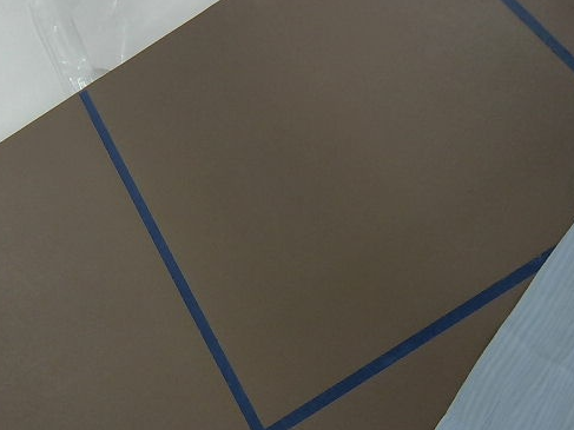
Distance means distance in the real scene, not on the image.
Distance (the point at column 321, row 370, the point at column 566, row 139) ... 28.5 cm
range to the point at column 566, row 139 ... 47.4 cm
the point at column 160, row 46–the point at column 156, row 51 distance ... 0.7 cm
the point at column 196, row 87 to the point at column 13, row 323 straight line ... 29.2 cm
